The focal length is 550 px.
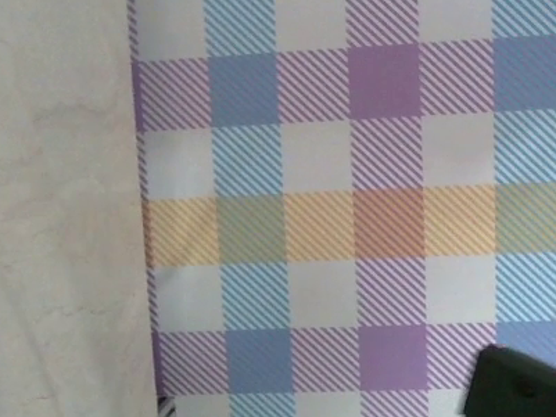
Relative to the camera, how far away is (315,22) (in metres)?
0.686

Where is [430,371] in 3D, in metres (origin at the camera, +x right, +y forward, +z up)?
(0.198, 0.683, -0.212)

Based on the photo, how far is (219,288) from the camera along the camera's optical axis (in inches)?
28.19

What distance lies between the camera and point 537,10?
25.50 inches

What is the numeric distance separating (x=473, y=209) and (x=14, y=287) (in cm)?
51.2

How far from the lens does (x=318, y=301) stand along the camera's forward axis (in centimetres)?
69.9

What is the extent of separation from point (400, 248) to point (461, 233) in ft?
0.257

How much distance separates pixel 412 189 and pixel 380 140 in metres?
0.073

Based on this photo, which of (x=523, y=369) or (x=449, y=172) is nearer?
(x=523, y=369)

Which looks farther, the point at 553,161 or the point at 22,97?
the point at 553,161

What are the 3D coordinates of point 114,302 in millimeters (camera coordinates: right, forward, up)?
(-169, 570, -98)

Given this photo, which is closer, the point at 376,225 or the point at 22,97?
the point at 22,97

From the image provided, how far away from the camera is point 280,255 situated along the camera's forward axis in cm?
70.4

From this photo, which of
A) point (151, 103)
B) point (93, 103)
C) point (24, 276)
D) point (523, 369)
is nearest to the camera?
point (523, 369)

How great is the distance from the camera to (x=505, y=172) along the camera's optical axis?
0.660m

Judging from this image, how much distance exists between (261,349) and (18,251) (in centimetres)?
37.5

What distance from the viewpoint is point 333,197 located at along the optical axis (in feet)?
2.268

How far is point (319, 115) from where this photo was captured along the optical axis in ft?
2.263

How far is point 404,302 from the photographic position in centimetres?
68.4

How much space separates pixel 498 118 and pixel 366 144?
164 mm

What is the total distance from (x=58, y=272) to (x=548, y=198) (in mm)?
555

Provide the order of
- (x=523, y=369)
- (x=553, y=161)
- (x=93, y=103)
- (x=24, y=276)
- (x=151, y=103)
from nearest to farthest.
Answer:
(x=523, y=369) → (x=24, y=276) → (x=93, y=103) → (x=553, y=161) → (x=151, y=103)

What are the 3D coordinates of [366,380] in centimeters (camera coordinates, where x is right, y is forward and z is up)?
(11.7, 69.5, -22.5)
